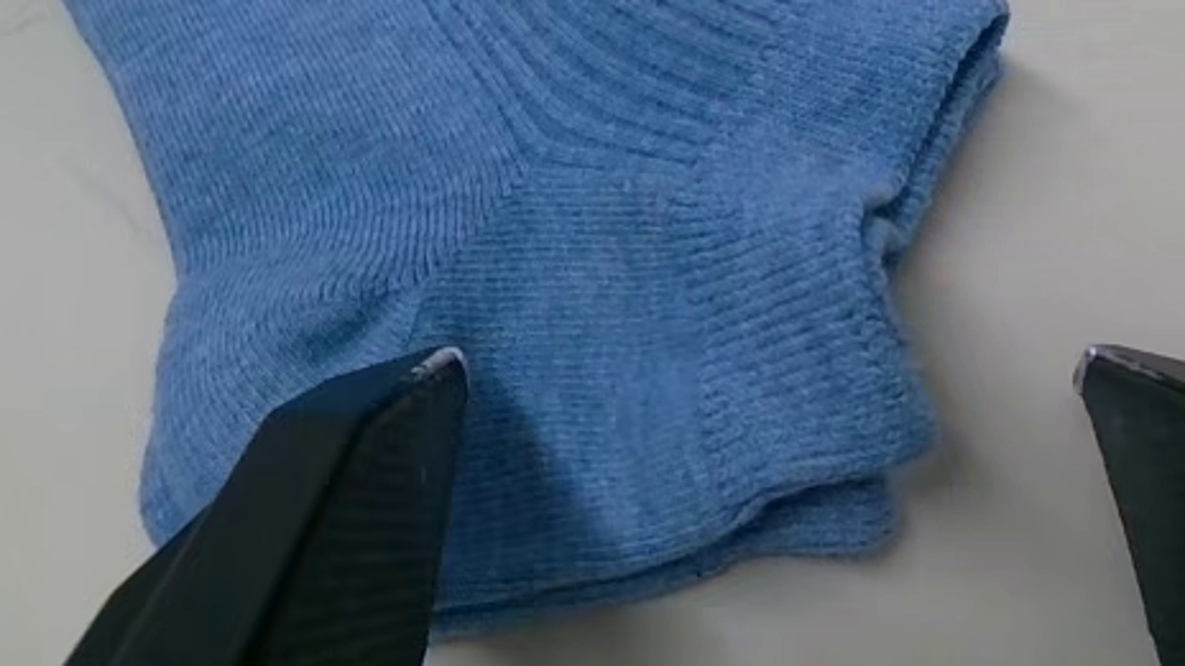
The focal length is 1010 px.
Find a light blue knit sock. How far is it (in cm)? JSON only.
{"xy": [473, 82], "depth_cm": 12.1}
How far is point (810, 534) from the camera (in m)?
0.098
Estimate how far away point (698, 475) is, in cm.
9.5
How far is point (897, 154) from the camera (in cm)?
10.2
